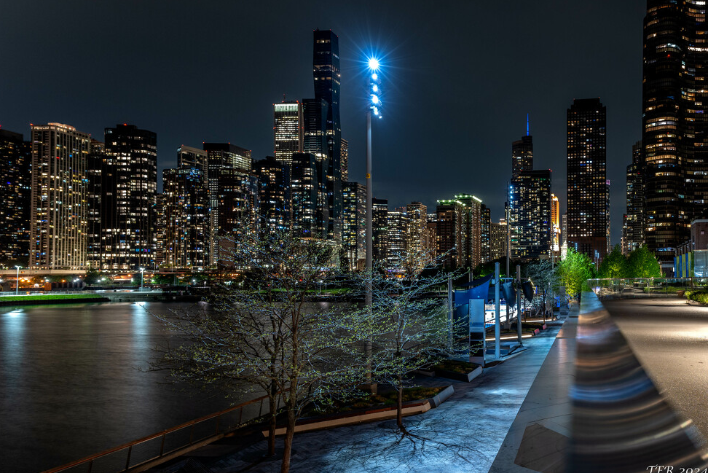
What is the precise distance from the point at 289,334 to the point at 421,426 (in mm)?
5448

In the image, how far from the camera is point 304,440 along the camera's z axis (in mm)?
12663

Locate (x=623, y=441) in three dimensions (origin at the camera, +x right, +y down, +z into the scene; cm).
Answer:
(628, 479, 1123)

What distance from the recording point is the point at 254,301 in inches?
422

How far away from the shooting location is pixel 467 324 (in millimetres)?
25303

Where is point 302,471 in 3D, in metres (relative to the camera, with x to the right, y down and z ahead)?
(-1.15, 5.24, 10.70)

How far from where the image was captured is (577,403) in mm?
14590

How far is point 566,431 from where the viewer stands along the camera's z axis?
1213 cm

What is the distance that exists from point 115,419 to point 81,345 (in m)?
30.6

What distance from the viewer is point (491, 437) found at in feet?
39.6

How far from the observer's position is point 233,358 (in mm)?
11136

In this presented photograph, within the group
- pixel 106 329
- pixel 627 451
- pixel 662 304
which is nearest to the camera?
pixel 627 451

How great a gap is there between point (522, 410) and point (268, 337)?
25.9 feet

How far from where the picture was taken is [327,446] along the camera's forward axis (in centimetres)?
1218

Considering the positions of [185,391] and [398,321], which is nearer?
[398,321]

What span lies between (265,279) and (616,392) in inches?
469

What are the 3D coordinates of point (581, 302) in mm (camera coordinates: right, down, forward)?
(31264, 9049, 66263)

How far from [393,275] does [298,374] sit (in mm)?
11800

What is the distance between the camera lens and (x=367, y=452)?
37.7 ft

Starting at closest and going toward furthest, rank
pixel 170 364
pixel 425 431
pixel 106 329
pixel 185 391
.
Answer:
1. pixel 425 431
2. pixel 185 391
3. pixel 170 364
4. pixel 106 329

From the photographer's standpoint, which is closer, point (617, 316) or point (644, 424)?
point (644, 424)

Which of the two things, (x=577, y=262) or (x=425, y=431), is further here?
(x=577, y=262)

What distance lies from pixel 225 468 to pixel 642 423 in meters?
10.4
